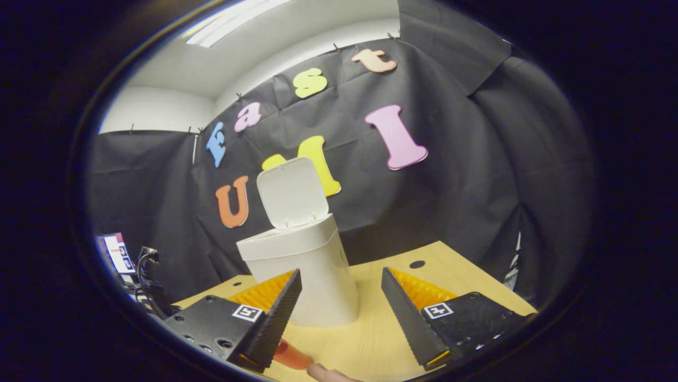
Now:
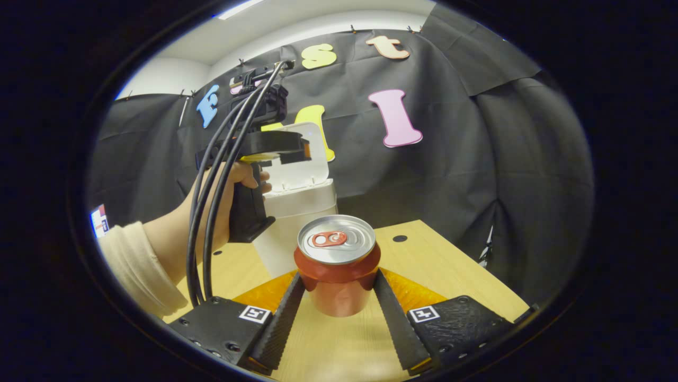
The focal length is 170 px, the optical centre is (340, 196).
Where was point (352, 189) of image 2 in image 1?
[362, 219]
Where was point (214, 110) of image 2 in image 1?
[222, 149]
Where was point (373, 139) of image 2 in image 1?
[377, 164]
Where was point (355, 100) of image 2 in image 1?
[353, 124]
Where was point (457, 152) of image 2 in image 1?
[468, 160]
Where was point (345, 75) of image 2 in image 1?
[339, 99]
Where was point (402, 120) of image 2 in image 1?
[403, 137]
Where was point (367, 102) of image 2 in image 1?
[365, 124]
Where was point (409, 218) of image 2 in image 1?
[427, 241]
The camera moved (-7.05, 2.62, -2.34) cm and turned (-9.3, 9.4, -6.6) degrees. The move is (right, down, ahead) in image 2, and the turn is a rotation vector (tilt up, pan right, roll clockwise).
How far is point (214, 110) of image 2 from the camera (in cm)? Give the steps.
Same point in image 1: (222, 149)
Lens distortion: too large to triangulate
Depth ≈ 69.8 cm
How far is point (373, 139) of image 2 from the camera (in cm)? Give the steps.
Same point in image 1: (377, 164)
Lens distortion: too large to triangulate
Depth ≈ 63.0 cm
